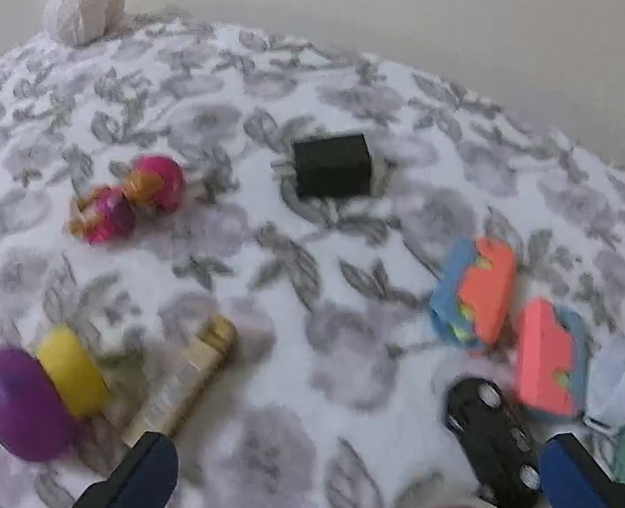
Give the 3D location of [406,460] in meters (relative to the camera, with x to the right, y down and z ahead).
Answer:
(0.045, 0.100, 0.190)

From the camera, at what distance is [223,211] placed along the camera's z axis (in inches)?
11.30

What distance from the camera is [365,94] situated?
38.3cm

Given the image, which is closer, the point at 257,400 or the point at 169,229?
the point at 257,400

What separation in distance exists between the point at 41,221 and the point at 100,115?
0.135 m

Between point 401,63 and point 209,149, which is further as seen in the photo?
point 401,63

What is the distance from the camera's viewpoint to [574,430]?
19.5 centimetres

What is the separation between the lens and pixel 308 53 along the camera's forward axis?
43.4 cm

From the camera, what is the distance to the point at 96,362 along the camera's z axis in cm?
21.8

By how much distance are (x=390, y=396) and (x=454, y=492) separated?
6.0cm

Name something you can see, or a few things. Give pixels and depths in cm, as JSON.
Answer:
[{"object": "black charger", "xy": [334, 165], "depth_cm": 27.8}, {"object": "black toy car", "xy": [495, 457], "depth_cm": 16.9}, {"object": "white ball", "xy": [81, 11], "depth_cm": 43.4}, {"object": "pink doll", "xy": [130, 197], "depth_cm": 26.2}, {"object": "gold tube", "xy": [183, 386], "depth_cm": 19.2}]

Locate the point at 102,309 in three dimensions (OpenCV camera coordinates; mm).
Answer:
(-129, 29, 239)

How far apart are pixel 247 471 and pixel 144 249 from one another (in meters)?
0.155

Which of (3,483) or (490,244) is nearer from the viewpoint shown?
(3,483)

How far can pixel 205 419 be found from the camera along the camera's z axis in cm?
20.1

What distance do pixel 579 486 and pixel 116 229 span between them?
275 mm

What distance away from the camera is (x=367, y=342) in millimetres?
230

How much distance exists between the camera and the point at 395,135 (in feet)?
1.131
